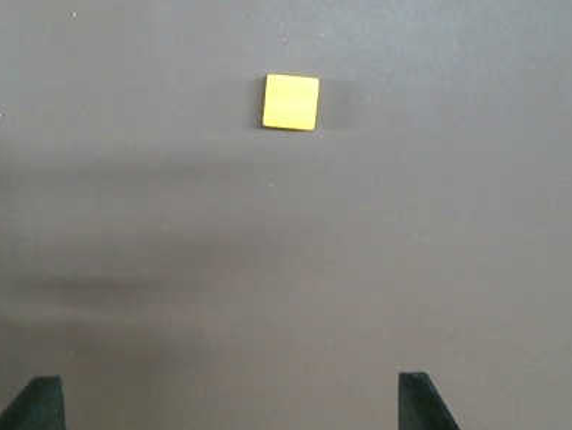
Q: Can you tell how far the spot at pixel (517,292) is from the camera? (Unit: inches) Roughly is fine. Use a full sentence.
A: Seen from the camera, the spot at pixel (517,292) lies at a depth of 25 in.
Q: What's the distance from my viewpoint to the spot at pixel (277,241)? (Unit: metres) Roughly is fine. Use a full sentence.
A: The spot at pixel (277,241) lies at roughly 0.62 m from the camera.
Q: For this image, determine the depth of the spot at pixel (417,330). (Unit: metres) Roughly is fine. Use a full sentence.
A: The camera sees the spot at pixel (417,330) at a depth of 0.64 m.
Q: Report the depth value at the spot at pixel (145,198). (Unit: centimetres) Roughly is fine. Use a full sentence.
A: The spot at pixel (145,198) sits 60 cm from the camera.
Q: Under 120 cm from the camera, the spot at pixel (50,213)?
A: yes
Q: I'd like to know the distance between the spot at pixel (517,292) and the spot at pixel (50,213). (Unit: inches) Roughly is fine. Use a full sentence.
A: The spot at pixel (517,292) and the spot at pixel (50,213) sit about 20 in from each other.
